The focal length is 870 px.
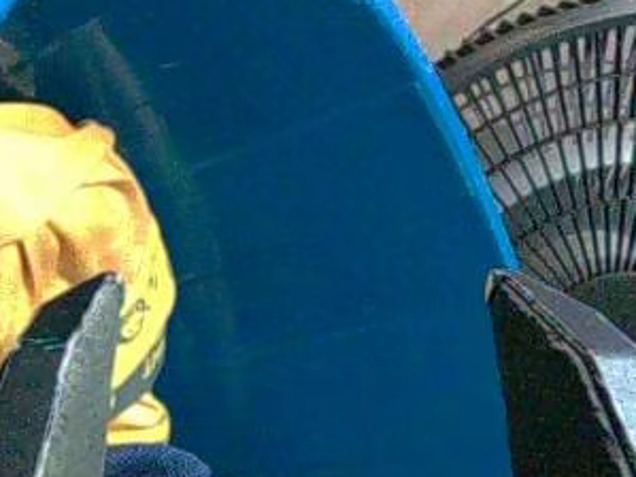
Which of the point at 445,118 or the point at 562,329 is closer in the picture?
the point at 562,329

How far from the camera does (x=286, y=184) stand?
0.929 ft

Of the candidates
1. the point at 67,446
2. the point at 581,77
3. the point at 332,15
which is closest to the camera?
the point at 67,446

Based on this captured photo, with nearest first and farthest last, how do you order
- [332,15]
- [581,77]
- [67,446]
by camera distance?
[67,446] < [332,15] < [581,77]

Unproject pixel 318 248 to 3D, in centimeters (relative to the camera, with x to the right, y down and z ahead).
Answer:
(-0.1, 0.3, 29.4)

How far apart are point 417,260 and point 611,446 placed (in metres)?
0.21

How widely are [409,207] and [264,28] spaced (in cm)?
7.9

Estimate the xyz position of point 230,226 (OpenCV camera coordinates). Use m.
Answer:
(-0.030, -0.004, 0.296)

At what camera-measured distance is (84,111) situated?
0.26 metres

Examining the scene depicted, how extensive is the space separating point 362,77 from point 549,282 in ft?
0.72

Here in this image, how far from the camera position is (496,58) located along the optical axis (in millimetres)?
389

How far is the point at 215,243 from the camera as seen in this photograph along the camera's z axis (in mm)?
300

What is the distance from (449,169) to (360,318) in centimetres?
6.4

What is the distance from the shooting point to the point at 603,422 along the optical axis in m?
0.08

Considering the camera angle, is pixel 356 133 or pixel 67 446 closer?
pixel 67 446

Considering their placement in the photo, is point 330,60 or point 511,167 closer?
point 330,60

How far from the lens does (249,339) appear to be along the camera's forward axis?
314mm

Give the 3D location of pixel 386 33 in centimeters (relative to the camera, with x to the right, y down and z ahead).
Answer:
(1.8, -5.5, 23.5)

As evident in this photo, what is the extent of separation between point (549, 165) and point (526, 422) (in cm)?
32.8

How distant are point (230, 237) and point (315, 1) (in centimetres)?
10.2

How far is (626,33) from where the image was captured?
0.40m

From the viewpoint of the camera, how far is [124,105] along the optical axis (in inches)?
10.19

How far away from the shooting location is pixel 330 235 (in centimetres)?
29.0
